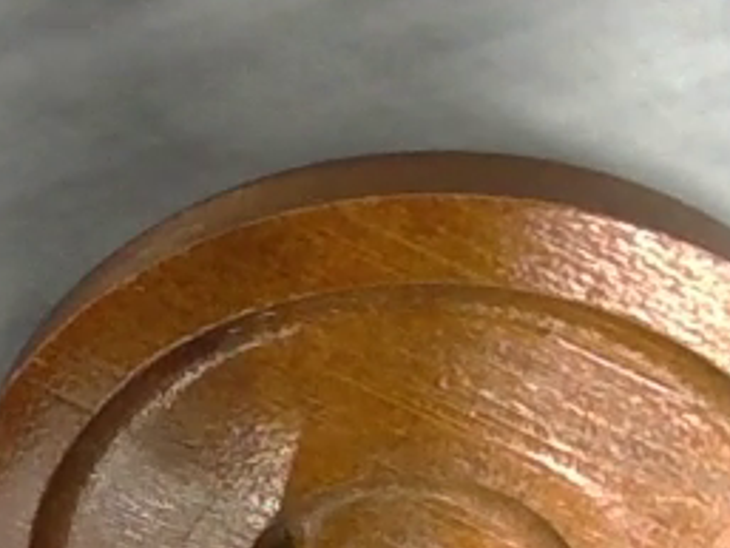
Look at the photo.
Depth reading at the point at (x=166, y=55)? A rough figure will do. 13cm.
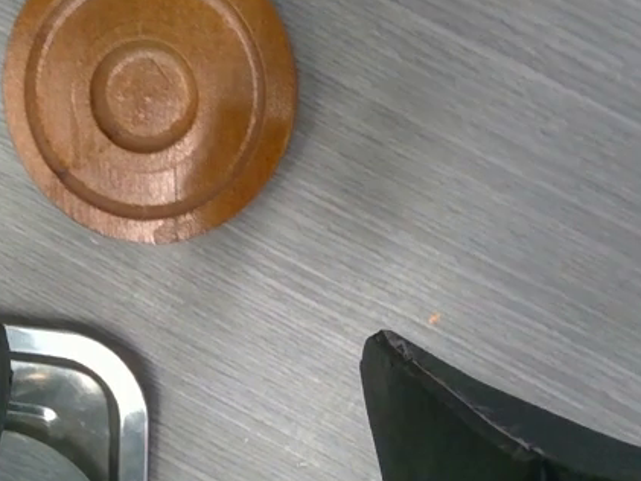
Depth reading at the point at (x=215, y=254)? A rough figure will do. 25cm.
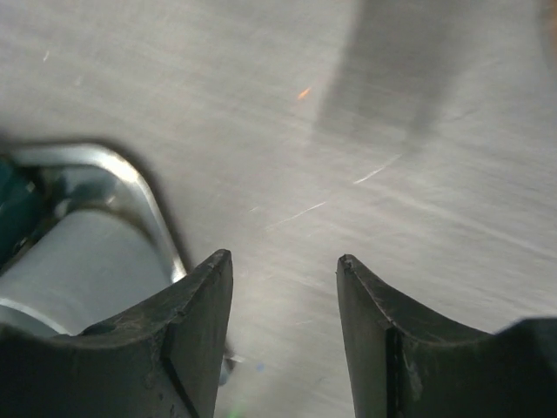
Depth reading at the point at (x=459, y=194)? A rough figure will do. 19cm.
